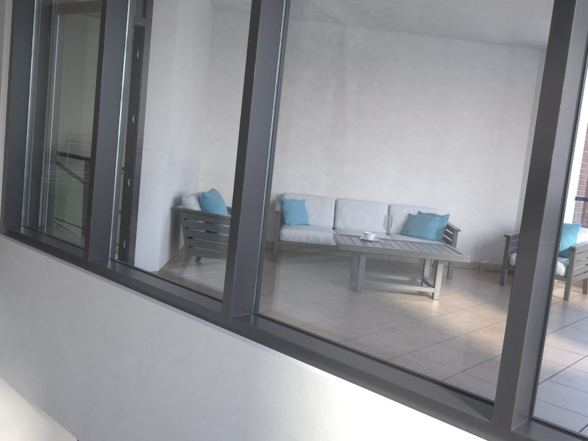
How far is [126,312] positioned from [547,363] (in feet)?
6.69

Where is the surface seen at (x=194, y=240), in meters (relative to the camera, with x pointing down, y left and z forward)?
(0.10, 0.49, 2.86)

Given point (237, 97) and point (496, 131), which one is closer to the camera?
point (496, 131)

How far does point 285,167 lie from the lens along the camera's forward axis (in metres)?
2.44

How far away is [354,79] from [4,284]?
3.04 m

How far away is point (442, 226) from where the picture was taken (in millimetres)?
1945

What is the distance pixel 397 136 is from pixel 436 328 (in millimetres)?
681

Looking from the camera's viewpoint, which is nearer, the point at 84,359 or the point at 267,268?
the point at 267,268

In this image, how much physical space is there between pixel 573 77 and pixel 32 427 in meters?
4.58

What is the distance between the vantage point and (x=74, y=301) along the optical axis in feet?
11.0

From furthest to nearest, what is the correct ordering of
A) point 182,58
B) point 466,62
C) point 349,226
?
point 182,58
point 349,226
point 466,62

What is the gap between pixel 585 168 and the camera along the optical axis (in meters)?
1.64

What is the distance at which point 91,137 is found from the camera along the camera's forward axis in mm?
3550

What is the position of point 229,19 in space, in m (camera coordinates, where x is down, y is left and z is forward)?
(-0.92, 0.30, 2.68)

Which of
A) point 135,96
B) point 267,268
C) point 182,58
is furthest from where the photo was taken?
point 135,96

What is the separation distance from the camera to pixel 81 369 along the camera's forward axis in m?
3.30

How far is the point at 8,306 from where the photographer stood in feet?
13.1

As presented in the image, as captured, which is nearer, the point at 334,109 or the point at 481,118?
the point at 481,118

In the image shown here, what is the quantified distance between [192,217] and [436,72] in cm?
142

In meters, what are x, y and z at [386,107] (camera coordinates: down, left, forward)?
(-0.41, -0.33, 2.10)

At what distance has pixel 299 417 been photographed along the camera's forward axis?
216 cm

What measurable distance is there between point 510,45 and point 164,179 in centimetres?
186

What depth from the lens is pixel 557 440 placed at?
162 centimetres
